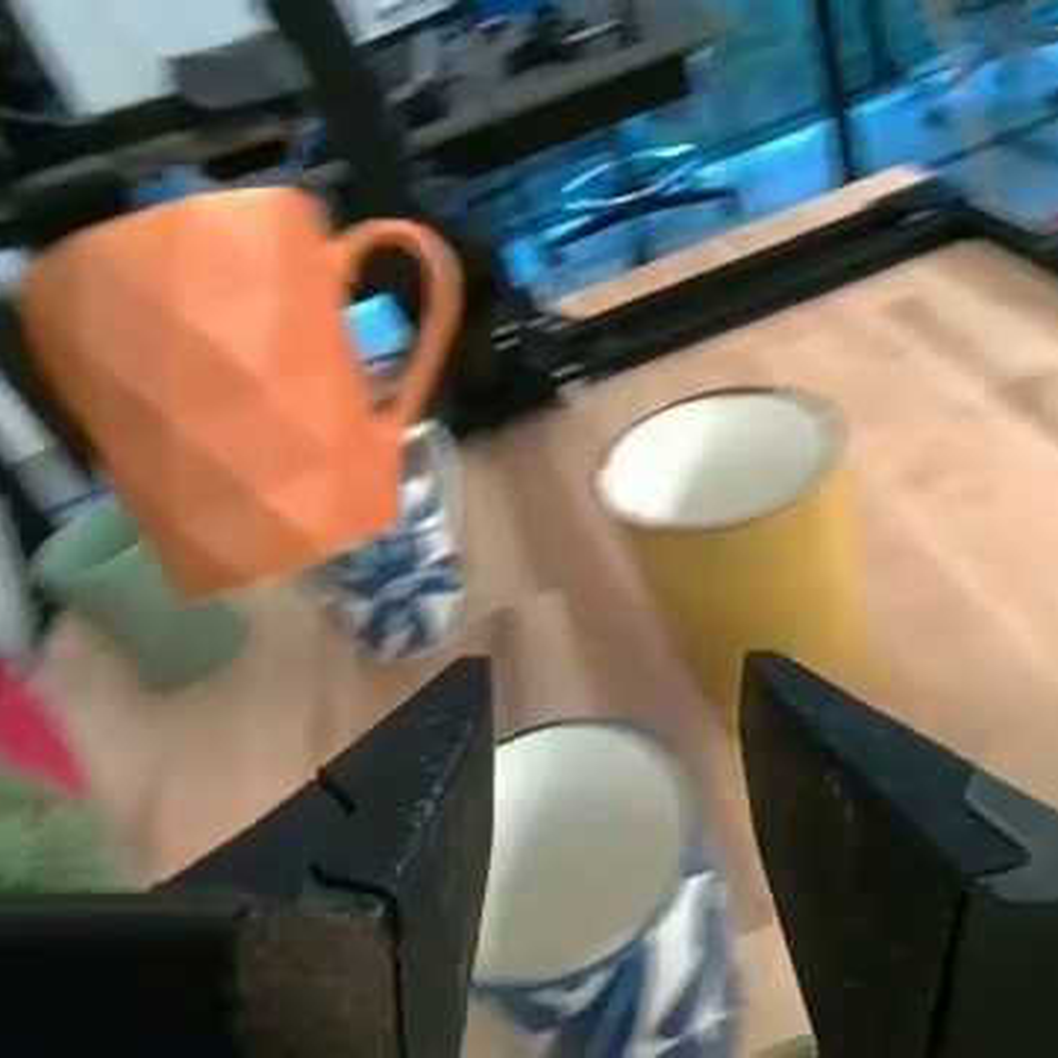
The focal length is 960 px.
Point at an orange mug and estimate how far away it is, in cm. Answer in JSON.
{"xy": [183, 304], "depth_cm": 24.1}
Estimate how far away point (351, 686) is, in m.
0.522
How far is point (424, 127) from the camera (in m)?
0.953
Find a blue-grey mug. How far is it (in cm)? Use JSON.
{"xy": [392, 577], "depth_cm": 48.4}
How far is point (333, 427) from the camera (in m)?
0.259
